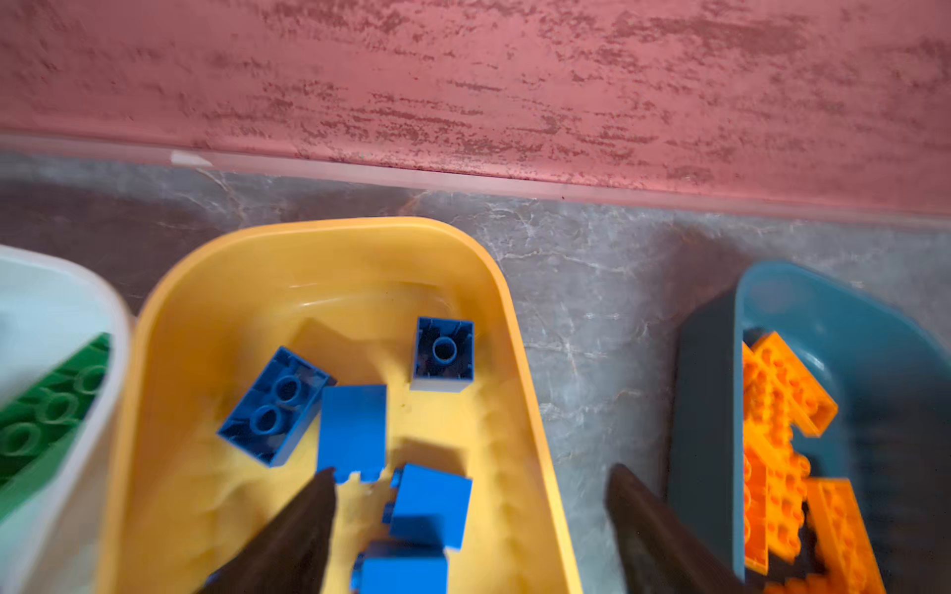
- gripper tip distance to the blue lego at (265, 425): 13.4 cm.
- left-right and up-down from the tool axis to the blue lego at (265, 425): Left by 10.6 cm, down by 4.7 cm.
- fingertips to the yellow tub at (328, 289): 15.5 cm.
